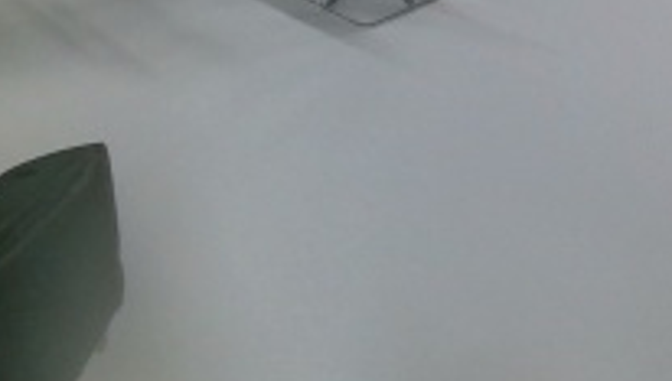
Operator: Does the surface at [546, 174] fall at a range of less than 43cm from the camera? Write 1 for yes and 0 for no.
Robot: 1
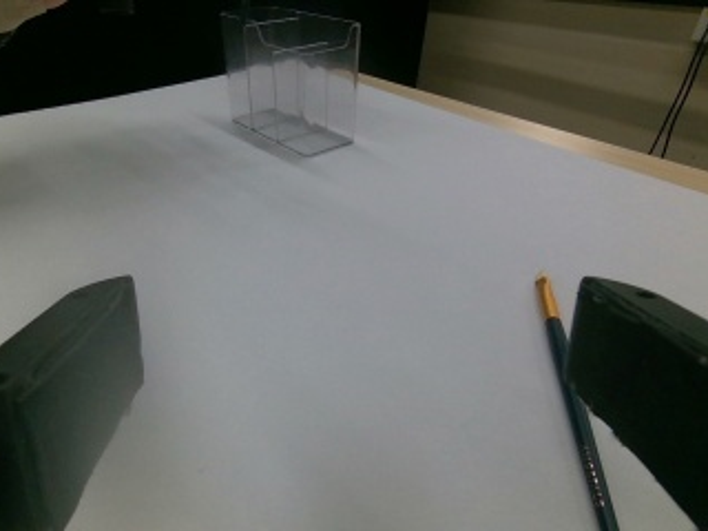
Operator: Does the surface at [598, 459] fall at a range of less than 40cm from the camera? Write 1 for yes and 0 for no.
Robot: 1
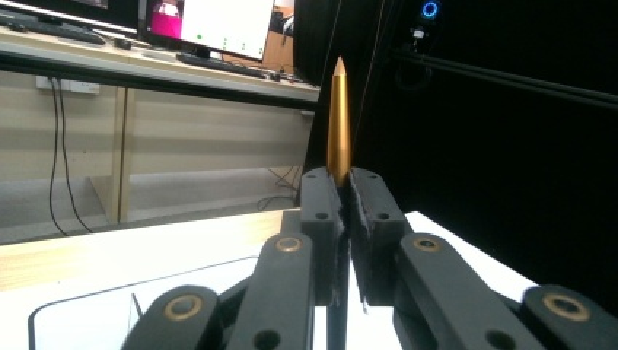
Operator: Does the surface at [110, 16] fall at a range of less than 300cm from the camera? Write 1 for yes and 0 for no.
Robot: 1
